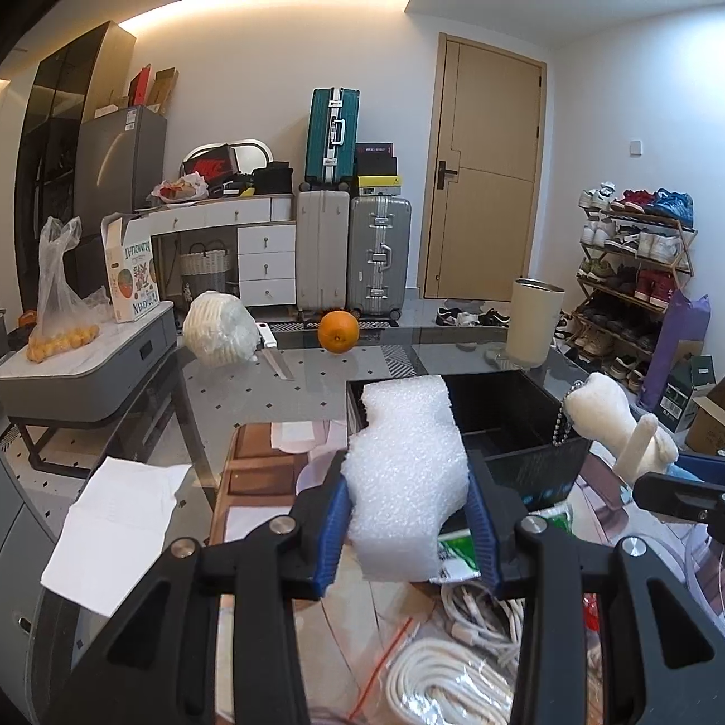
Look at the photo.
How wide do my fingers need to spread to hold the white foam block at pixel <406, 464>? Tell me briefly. About 38 millimeters, judging by the image.
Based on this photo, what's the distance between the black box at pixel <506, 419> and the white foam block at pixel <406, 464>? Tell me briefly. About 269 millimeters, straight-line.
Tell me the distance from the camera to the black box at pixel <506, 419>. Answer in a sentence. The black box at pixel <506, 419> sits about 354 millimeters away.
